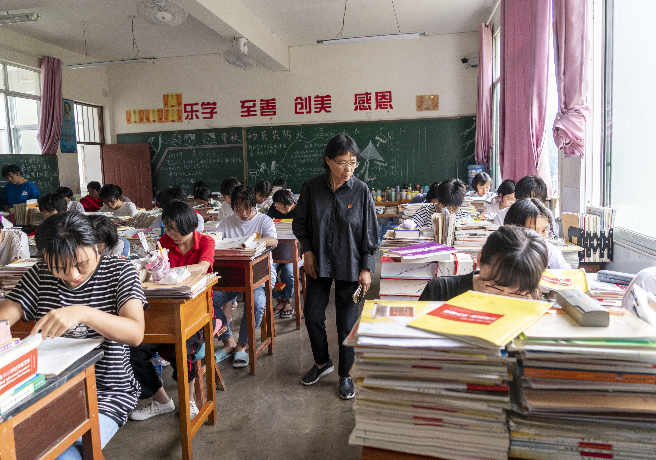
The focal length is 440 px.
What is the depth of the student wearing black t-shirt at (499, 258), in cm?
119.0
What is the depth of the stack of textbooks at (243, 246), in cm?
257.8
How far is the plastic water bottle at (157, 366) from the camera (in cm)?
262.1
